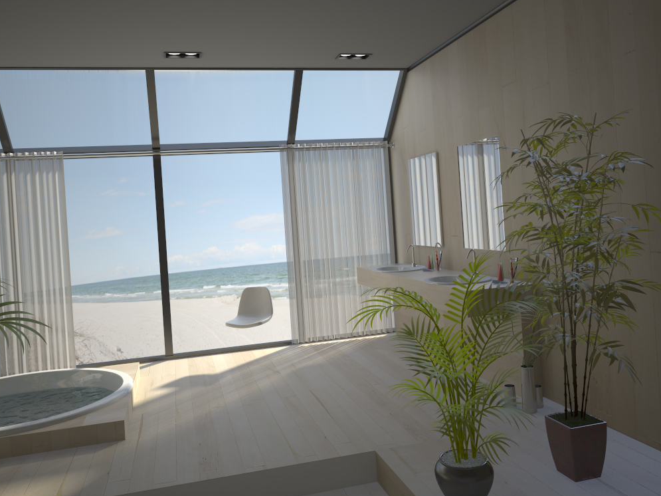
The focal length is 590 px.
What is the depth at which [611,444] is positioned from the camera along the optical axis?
3234 mm

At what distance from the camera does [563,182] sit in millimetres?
2911

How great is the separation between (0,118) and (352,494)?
4.43 m

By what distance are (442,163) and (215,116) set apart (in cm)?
1185

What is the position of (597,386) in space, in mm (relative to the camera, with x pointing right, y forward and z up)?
(1582, 3538, -818)

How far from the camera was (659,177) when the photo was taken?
9.63 ft

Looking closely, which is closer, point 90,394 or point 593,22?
point 593,22

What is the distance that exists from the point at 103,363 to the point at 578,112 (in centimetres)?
478

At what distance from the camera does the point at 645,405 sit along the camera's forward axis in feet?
10.5

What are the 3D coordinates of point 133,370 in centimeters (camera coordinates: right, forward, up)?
(-168, 506, -104)

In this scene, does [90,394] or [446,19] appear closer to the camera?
[446,19]

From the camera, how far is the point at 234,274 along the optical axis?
16.3 m

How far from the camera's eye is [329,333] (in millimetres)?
6248

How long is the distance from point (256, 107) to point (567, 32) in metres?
13.4

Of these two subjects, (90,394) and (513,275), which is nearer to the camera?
(513,275)

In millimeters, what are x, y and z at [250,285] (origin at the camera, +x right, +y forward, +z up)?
(-2203, 16336, -1030)

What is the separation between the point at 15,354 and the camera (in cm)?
550

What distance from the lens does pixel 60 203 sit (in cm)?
558

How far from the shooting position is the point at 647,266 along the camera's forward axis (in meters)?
3.07

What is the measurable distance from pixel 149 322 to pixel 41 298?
10.5 metres

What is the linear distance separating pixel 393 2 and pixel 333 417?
2819mm

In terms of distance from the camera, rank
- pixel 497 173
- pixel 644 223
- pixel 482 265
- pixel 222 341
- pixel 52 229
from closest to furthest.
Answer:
1. pixel 644 223
2. pixel 497 173
3. pixel 482 265
4. pixel 52 229
5. pixel 222 341

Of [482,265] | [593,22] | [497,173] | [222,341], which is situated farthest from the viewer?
[222,341]
